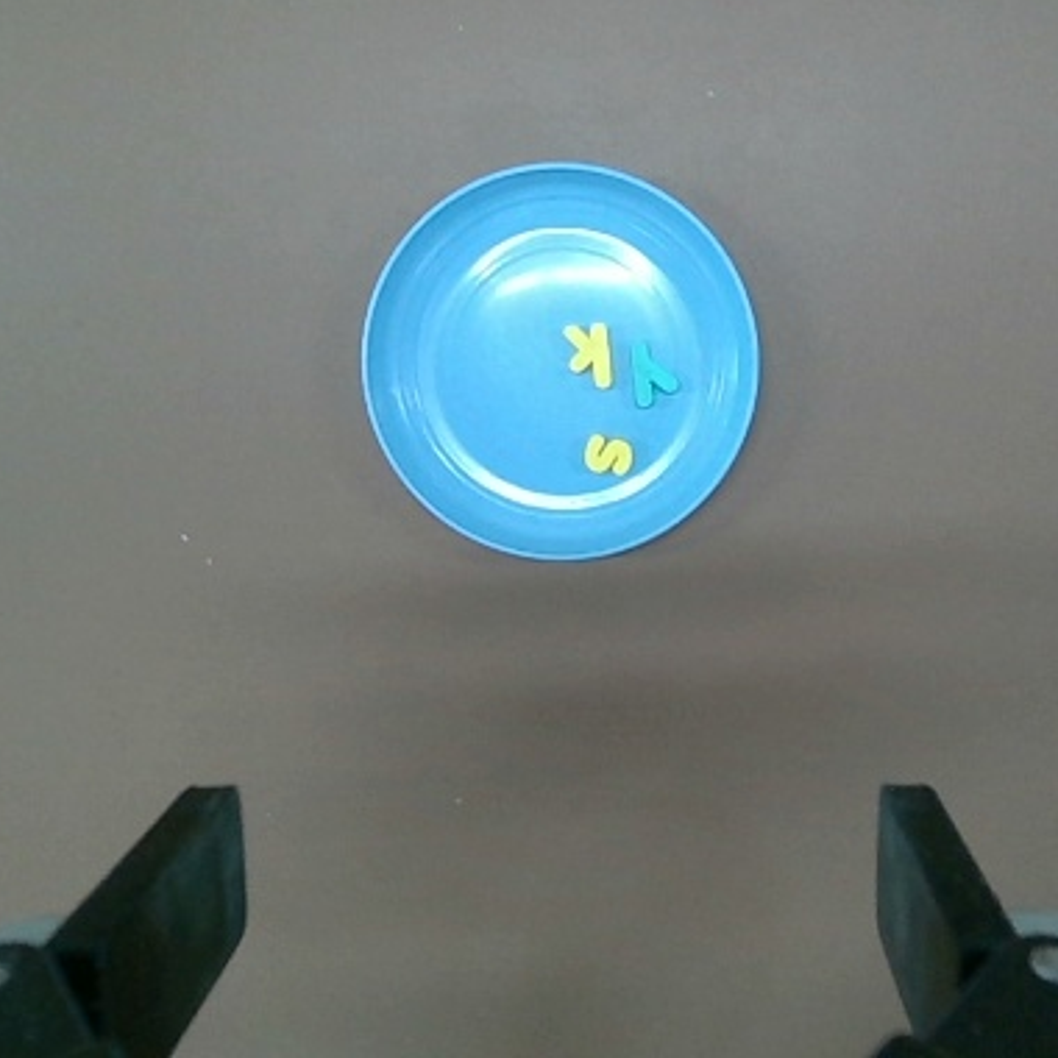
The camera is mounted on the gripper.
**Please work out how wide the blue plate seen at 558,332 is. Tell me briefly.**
My estimate is 19.8cm.

